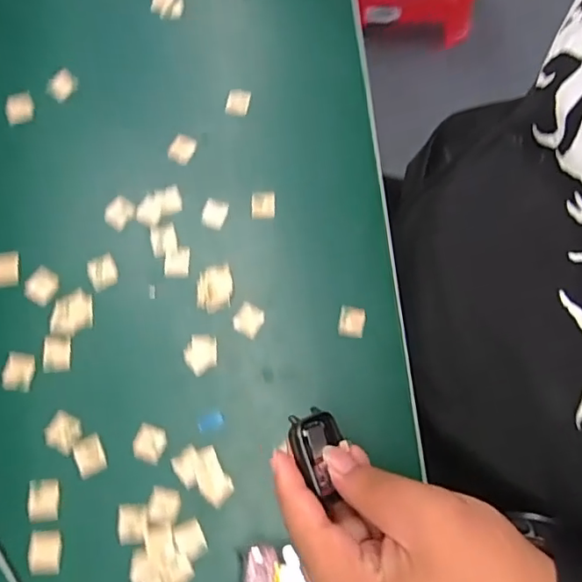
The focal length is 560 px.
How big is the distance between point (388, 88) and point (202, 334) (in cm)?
115.5

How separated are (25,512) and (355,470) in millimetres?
196

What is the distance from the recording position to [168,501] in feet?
1.07

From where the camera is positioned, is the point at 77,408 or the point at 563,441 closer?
the point at 563,441

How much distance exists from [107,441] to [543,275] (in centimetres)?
26.8

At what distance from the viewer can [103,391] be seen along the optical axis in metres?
0.35

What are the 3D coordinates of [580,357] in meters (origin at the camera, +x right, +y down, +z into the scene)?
(0.142, 0.033, 0.257)

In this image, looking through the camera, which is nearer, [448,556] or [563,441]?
[448,556]

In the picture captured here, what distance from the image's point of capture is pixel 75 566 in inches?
12.54

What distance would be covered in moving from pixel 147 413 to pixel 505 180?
258mm

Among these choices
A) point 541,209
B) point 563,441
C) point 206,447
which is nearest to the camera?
point 563,441

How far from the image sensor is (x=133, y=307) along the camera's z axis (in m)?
0.37

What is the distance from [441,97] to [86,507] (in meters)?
1.31

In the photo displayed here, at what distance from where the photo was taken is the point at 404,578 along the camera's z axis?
221mm

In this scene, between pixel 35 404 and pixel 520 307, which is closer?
pixel 520 307

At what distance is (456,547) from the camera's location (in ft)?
0.76

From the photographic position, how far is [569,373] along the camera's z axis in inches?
10.39

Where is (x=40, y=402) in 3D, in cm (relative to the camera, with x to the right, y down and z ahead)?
(-14.8, 6.8, 34.9)

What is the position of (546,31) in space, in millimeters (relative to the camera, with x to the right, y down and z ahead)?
(605, -613, 1293)

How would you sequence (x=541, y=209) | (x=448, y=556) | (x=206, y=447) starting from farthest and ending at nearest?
(x=206, y=447)
(x=541, y=209)
(x=448, y=556)

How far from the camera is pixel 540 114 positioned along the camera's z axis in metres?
0.30

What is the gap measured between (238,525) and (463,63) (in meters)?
1.30

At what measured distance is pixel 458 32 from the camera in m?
1.29
